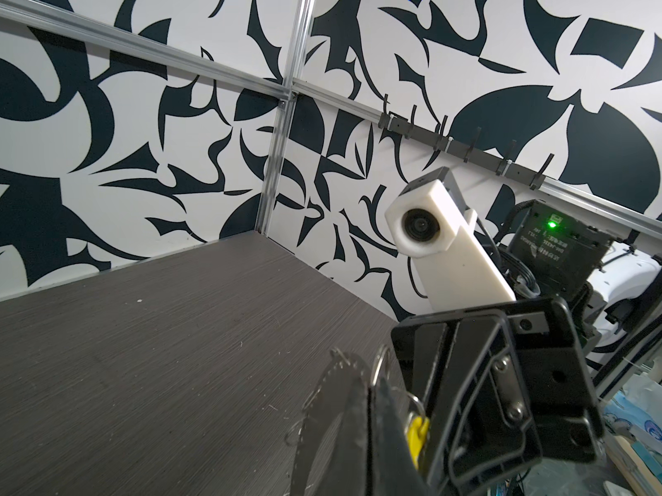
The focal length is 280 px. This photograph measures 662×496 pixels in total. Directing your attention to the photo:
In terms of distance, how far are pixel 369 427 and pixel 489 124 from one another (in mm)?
692

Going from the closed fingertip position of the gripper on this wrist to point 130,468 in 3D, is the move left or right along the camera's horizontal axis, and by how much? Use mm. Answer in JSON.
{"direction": "left", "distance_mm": 246}

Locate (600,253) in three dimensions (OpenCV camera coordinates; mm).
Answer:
(180, 4, 163)

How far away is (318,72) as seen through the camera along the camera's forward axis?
30.69 inches

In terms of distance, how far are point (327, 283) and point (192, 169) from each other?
43.9cm

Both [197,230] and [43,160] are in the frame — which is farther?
[197,230]

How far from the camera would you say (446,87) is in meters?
0.615

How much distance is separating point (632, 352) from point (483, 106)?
58.9 cm

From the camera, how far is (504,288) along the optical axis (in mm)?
148

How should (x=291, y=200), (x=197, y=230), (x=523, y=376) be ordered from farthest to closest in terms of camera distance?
1. (x=291, y=200)
2. (x=197, y=230)
3. (x=523, y=376)

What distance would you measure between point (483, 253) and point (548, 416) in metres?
0.079

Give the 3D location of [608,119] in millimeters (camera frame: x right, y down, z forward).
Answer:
(551, -240, 473)

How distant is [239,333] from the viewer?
58.6 cm

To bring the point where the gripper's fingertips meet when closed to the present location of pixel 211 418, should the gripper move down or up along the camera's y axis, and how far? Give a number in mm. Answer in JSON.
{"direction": "down", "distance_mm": 185}

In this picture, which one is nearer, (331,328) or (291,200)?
(331,328)

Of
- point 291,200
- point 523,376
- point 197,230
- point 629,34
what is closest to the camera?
point 523,376

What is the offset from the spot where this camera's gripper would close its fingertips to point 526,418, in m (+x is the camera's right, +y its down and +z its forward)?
(0.080, 0.028, 0.027)

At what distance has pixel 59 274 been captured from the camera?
23.84 inches

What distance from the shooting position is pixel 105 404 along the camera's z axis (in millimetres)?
430

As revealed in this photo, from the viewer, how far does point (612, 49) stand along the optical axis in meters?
0.448

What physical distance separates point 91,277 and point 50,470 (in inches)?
13.63

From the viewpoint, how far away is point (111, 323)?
21.22 inches

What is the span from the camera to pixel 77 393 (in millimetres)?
436

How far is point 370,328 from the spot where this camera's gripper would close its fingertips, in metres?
0.625

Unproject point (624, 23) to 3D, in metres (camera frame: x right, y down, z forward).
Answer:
(0.549, -0.394, 0.432)

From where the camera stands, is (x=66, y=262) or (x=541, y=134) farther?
(x=66, y=262)

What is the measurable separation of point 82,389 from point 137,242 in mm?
337
